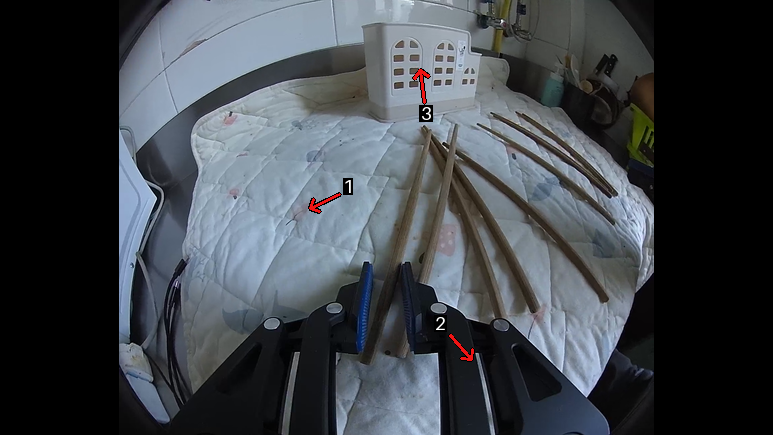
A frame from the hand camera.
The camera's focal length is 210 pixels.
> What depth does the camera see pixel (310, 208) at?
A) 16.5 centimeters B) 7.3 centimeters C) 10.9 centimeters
A
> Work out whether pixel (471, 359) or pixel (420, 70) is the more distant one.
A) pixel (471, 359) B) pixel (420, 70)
B
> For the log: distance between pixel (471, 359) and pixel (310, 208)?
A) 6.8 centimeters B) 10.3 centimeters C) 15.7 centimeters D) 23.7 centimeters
C
